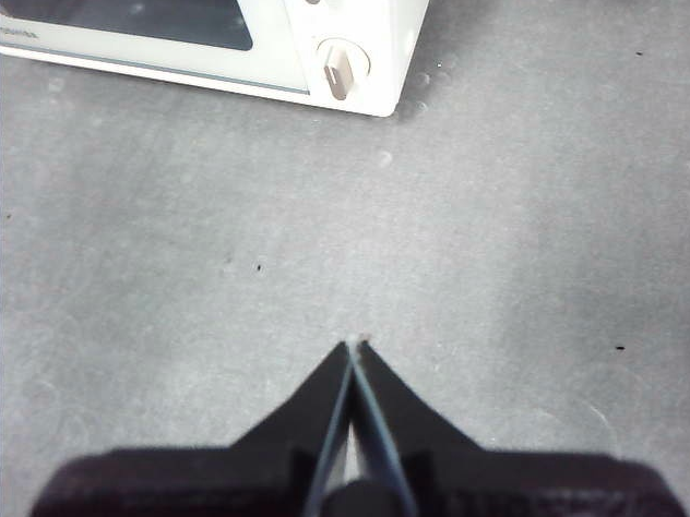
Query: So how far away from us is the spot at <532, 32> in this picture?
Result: 16.2 in
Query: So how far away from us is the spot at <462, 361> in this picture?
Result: 12.6 in
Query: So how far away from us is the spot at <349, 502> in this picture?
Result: 3.3 in
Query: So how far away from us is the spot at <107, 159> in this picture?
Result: 16.3 in
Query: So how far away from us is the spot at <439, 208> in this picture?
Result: 14.2 in
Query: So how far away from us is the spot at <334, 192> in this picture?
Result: 14.9 in
